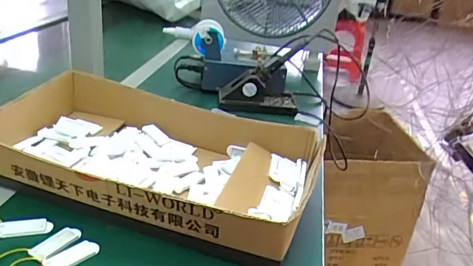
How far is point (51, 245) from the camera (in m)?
0.472
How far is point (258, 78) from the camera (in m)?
0.825
